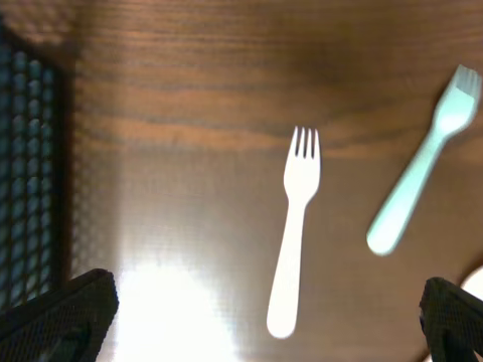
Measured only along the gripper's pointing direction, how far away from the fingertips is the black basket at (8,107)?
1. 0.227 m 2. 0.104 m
2

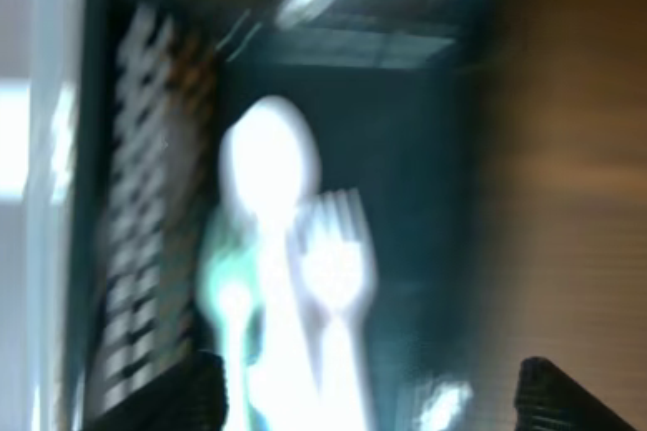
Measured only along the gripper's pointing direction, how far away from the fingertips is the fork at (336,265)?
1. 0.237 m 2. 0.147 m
2

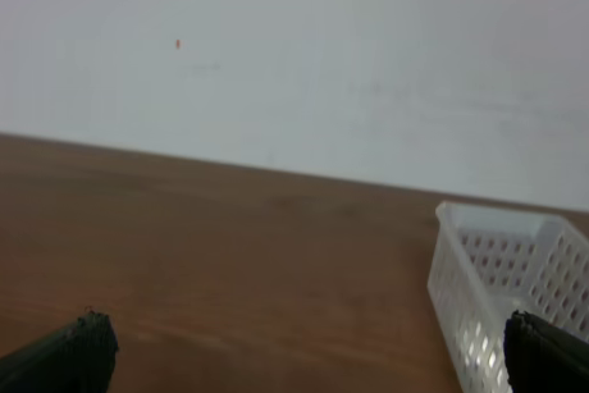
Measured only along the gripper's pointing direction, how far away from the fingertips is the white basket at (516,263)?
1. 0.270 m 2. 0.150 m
1

